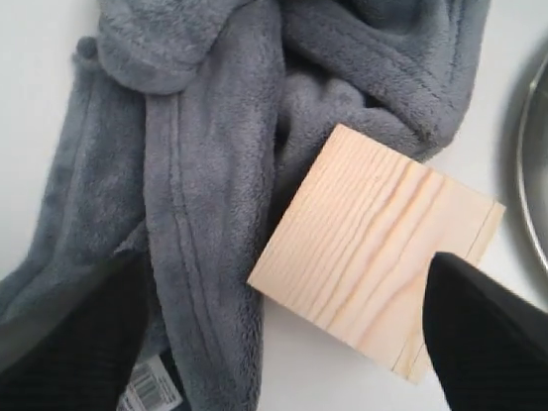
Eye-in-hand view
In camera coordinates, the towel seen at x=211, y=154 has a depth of 9.9 inches.
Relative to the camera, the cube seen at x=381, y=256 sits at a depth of 8.1 inches.
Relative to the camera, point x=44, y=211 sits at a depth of 12.1 inches.
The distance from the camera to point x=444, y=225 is 8.0 inches.
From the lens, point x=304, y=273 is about 8.2 inches away.
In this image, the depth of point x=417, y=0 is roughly 9.5 inches.
